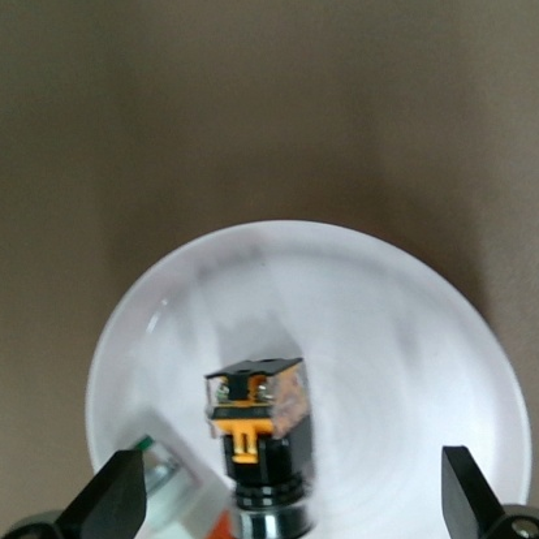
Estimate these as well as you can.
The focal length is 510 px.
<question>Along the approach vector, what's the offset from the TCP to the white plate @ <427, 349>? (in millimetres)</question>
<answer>42 millimetres forward.</answer>
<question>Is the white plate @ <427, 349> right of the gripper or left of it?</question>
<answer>From what I can see, right.</answer>
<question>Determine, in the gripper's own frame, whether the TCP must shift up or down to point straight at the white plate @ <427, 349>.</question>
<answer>Shift up.</answer>
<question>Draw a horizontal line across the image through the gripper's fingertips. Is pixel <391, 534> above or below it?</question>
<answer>In the image, pixel <391, 534> is below the gripper's fingertips.</answer>
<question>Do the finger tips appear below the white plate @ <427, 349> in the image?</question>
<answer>Yes.</answer>
